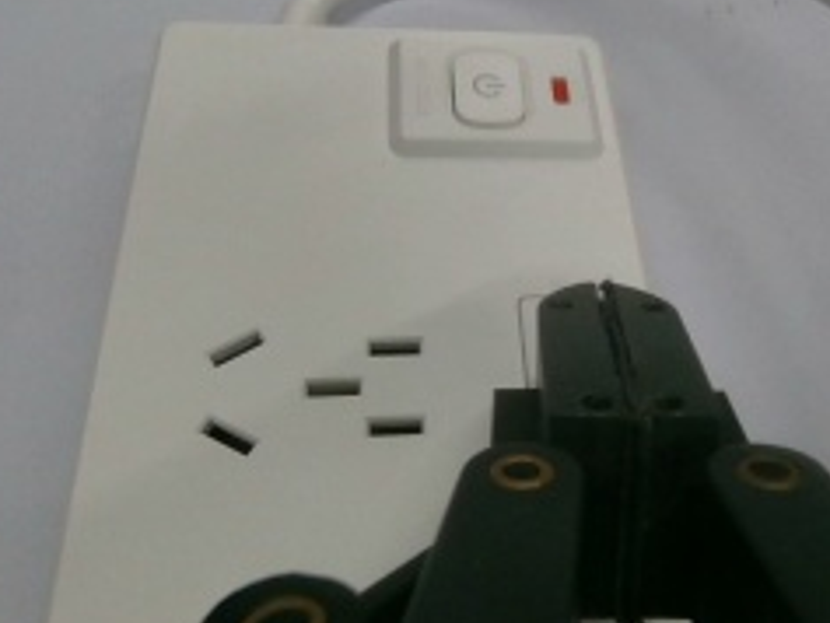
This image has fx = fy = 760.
**If each object's y is its pixel distance from the top edge of the image, which is nearer zero, the socket or the switch?**
the switch

**Suppose the switch leans over sideways onto the socket. Which side of the switch should be propped, right or left, camera's view?**
left

**If this photo were rotated 180 degrees, which side of the switch would the socket be on: right or left?**
right

